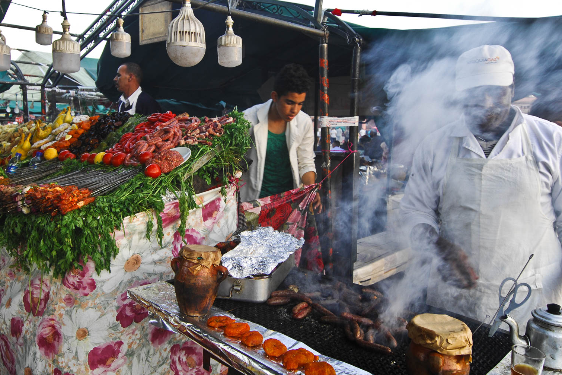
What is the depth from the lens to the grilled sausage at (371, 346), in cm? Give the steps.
Edge pixels: (351, 340), (391, 352)
True size across the view ≈ 17.9 cm
Apparent size = √((391 - 351)² + (352 - 340)²) = 42 px
Focal length ≈ 400 px
Depth = focal length × true size / apparent size = 400 × 17.9 / 42 = 170.5 cm
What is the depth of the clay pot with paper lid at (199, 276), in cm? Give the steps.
Edge pixels: (199, 244), (199, 316)
True size across the view ≈ 34.5 cm
Apparent size = 316 - 244 = 72 px
Depth = focal length × true size / apparent size = 400 × 34.5 / 72 = 191.7 cm
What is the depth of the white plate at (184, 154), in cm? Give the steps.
Edge pixels: (173, 147), (186, 160)
True size across the view ≈ 14.3 cm
Apparent size = √((186 - 173)² + (160 - 147)²) = 18 px
Depth = focal length × true size / apparent size = 400 × 14.3 / 18 = 317.8 cm
